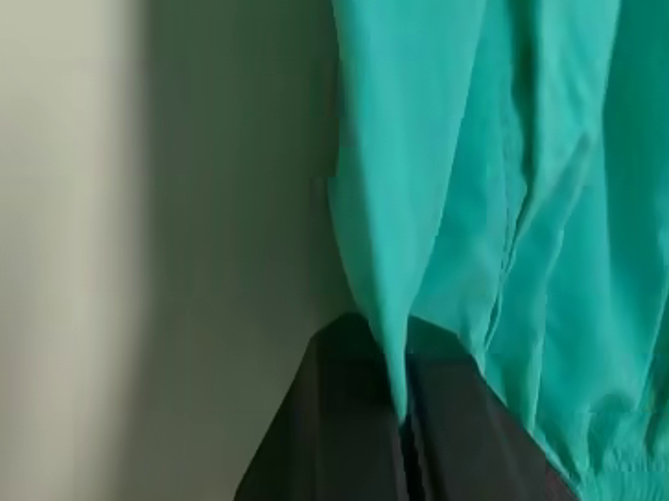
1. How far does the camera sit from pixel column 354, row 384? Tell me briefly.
Pixel column 354, row 384 sits 72mm from the camera.
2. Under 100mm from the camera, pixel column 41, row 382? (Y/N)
Y
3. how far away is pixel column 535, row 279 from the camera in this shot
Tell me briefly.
From the viewpoint of this photo, pixel column 535, row 279 is 109mm away.
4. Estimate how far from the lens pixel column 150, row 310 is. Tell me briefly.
In this image, the depth of pixel column 150, row 310 is roughly 86mm.
